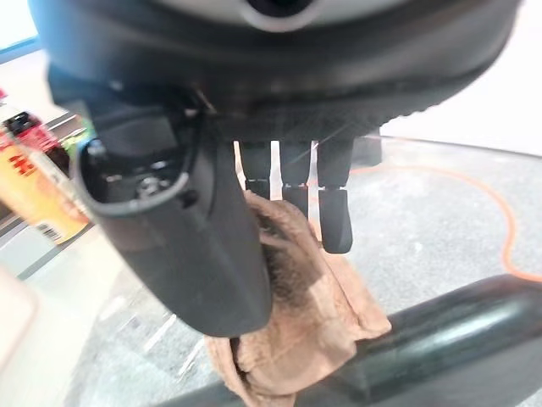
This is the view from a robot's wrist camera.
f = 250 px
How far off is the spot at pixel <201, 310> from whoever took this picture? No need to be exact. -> 74 millimeters
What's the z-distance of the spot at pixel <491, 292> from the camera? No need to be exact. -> 115 millimeters
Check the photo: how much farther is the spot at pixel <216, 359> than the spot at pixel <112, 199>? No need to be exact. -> 45 millimeters
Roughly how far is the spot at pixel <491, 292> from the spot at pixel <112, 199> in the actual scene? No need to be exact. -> 153 millimeters
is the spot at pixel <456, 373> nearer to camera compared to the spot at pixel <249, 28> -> No
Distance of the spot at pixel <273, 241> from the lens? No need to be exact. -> 99 millimeters
